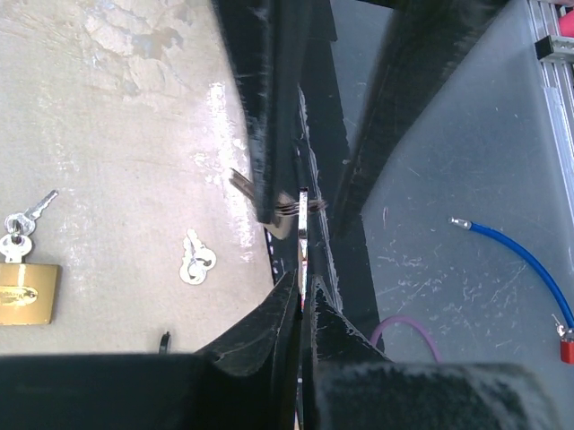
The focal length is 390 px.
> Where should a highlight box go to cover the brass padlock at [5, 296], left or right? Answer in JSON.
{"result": "left"}
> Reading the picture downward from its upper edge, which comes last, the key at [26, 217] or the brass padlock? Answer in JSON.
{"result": "the brass padlock"}
